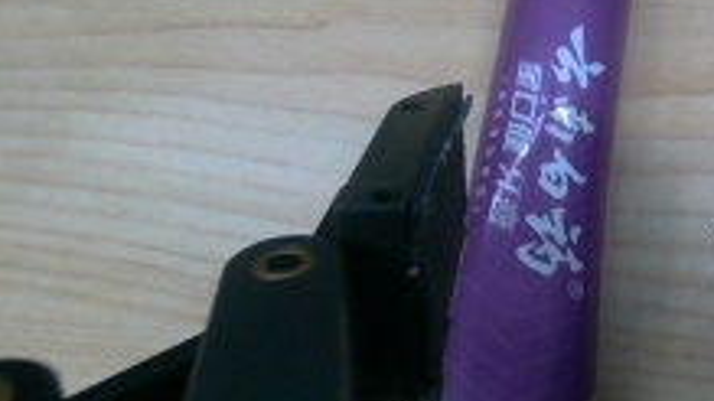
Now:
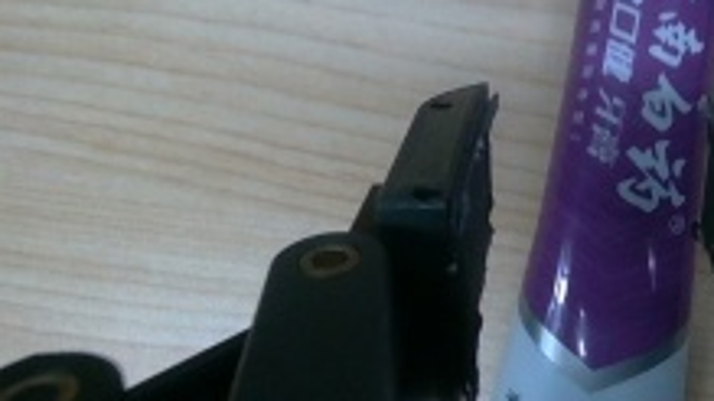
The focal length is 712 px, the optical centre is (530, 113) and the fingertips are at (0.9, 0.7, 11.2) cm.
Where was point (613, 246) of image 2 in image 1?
[511, 311]
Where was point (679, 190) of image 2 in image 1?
[577, 256]
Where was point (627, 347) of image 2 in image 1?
out of view
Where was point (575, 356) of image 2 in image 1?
out of view
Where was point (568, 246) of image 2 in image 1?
[468, 312]
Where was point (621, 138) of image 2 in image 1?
[519, 205]
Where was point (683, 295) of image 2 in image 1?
[587, 362]
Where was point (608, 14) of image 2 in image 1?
[508, 102]
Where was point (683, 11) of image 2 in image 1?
[575, 97]
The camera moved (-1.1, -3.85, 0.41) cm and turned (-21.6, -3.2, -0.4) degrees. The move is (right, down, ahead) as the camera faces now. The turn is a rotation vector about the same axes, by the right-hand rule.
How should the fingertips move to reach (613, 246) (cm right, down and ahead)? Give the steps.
Match in image 1: (511, 311)
Lens distortion: small
Corrected for the turn = (511, 311) rotated by (21.6, 3.2, 0.4) degrees = (551, 37)
Disparity in y = 37 - 246 = -209 px
Pixels from centre = 37 - 113 = -76 px
Depth = (focal length * move down - pixels from centre * move ahead) / disparity = (712 * (-3.85) - (-76) * 0.41) / (-209) = (-2741.2 - (-31.16)) / (-209) = -2710.04 / (-209) = 13.0 cm
Right of the camera = (x - centre x) * depth / focal length = (613 - 530) * 13.0 / 712 = 1.5 cm
Down from the camera = (y - centre y) * depth / focal length = (246 - 113) * 13.0 / 712 = 2.4 cm
From the fingertips = (right, down, depth) - fingertips = (1.5, 2.4, 13.0) - (0.9, 0.7, 11.2) = (0.6, 1.7, 1.8) cm
Between the fingers? no
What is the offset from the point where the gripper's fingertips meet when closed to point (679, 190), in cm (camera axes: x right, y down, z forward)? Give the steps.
Match in image 1: (577, 256)
Lens distortion: small
Corrected for the turn = (577, 256) rotated by (21.6, 3.2, 0.4) degrees = (617, -15)
Disparity in y = -15 - 190 = -205 px
Pixels from centre = -15 - 113 = -128 px
Depth = (focal length * move down - pixels from centre * move ahead) / disparity = (712 * (-3.85) - (-128) * 0.41) / (-205) = (-2741.2 - (-52.48)) / (-205) = -2688.72 / (-205) = 13.1 cm
Right of the camera = (x - centre x) * depth / focal length = (679 - 530) * 13.1 / 712 = 2.7 cm
Down from the camera = (y - centre y) * depth / focal length = (190 - 113) * 13.1 / 712 = 1.4 cm
From the fingertips = (right, down, depth) - fingertips = (2.7, 1.4, 13.1) - (0.9, 0.7, 11.2) = (1.8, 0.7, 1.9) cm
Between the fingers? no
